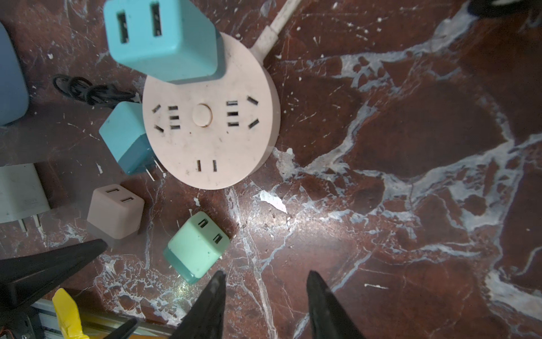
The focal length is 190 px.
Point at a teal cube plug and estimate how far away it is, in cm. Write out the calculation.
Pixel: (196, 246)
Edge pixels: (179, 230), (213, 264)
Size in pixels = sqrt((213 - 179)^2 + (264 - 230)^2) = 48 px
True size ≈ 4.0 cm
Distance = focal length * true size / size in pixels = 190 * 4.0 / 48 = 15.8 cm
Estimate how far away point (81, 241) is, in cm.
23.5
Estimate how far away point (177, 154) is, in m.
0.144
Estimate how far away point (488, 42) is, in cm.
11.3
